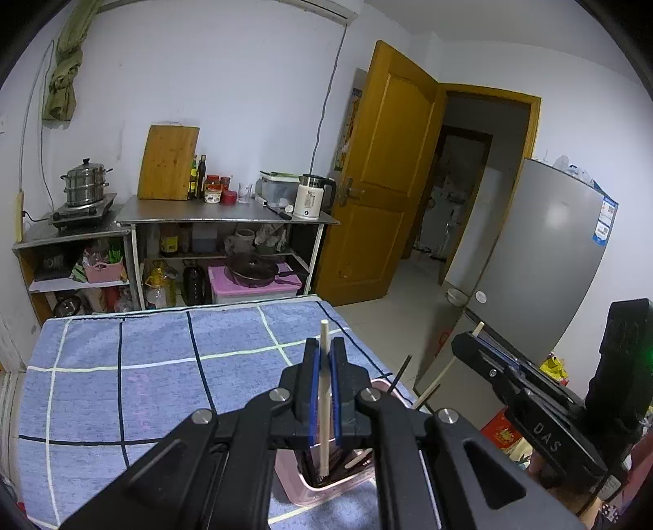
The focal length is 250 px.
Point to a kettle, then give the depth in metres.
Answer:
[308,198], 1.262 metres

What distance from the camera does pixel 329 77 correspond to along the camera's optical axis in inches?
51.42

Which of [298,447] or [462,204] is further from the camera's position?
[462,204]

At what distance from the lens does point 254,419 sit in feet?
0.213

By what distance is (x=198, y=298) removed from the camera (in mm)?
1449

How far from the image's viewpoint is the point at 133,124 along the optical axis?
0.895 metres

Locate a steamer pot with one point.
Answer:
(86, 184)

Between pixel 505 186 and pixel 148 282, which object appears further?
pixel 505 186

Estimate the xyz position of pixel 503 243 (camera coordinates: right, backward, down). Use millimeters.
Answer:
(777, -871, -158)

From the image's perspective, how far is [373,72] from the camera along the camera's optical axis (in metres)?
1.082

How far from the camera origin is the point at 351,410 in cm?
7.4

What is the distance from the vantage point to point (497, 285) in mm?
908

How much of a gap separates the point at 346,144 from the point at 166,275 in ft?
4.572

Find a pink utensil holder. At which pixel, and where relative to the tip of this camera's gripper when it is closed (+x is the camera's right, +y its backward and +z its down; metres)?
[304, 495], offset (-0.021, -0.074, 0.209)

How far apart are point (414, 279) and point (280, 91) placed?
2431 millimetres

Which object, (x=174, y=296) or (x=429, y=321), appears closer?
(x=174, y=296)

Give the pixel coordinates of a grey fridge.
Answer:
[543, 261]

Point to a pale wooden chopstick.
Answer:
(325, 330)

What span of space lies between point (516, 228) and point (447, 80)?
1414 millimetres

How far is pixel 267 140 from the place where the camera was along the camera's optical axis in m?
1.384

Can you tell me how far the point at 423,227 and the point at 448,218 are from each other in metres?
0.642

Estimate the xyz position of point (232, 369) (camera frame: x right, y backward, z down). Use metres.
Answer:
(-0.162, -0.412, 0.162)

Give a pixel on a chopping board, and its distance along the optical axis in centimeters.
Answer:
(169, 161), 110.0 centimeters
